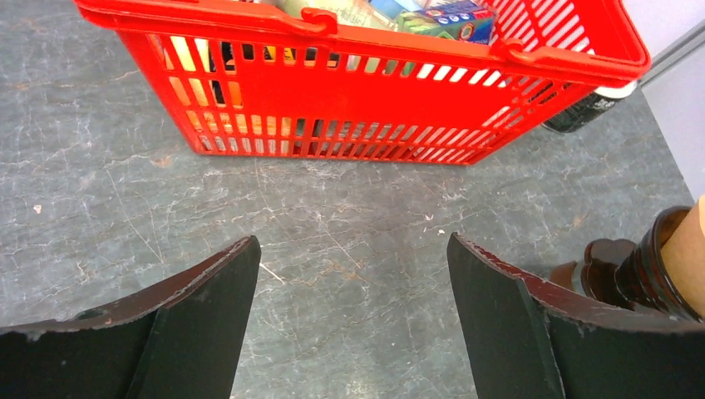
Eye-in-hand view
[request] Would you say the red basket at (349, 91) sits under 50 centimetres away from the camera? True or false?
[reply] True.
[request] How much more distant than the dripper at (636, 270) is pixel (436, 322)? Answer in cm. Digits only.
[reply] 13.2
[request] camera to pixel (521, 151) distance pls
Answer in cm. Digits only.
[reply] 56.4
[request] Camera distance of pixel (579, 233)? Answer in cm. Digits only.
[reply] 52.9
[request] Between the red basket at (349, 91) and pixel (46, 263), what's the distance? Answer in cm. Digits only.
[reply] 34.0
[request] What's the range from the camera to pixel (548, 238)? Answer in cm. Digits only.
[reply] 51.1
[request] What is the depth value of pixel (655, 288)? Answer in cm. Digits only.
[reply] 27.4
